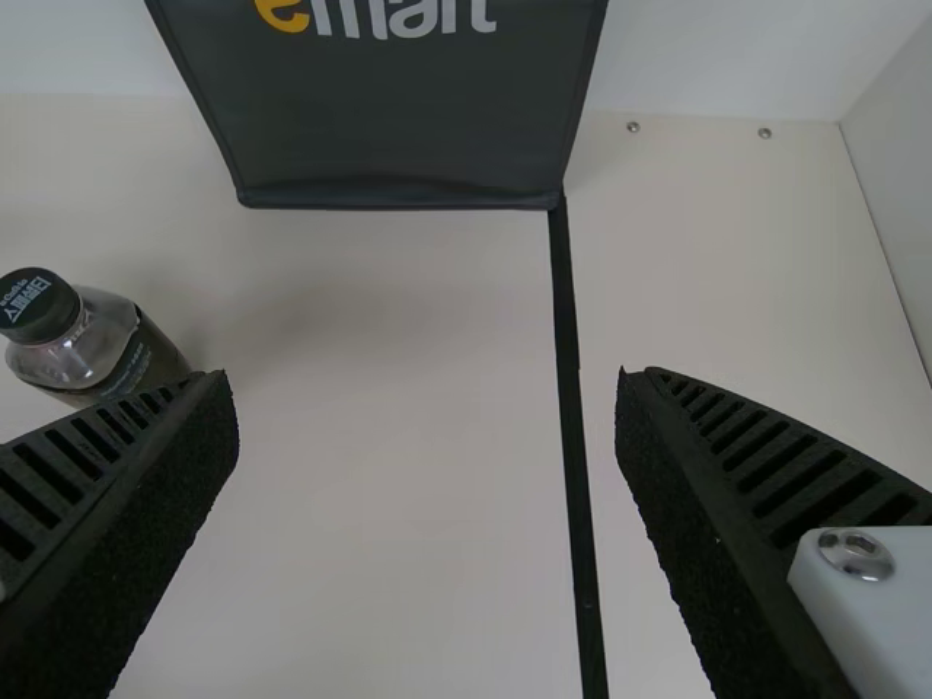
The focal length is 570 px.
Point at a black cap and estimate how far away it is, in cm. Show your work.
Location: (40, 306)
Edges: (40, 268), (40, 342)
Size in pixels = 342 - 268 = 74 px
Physical size ≈ 4.0 cm
Distance = focal length · physical size / size in pixels = 570 · 4.0 / 74 = 30.8 cm
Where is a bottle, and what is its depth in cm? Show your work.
Location: (85, 345)
Edges: (67, 402), (106, 293)
Size in pixels = √((106 - 67)² + (402 - 293)²) = 116 px
Physical size ≈ 6.9 cm
Distance = focal length · physical size / size in pixels = 570 · 6.9 / 116 = 33.9 cm
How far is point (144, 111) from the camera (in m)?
0.567
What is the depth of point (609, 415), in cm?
45.8
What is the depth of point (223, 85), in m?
0.408
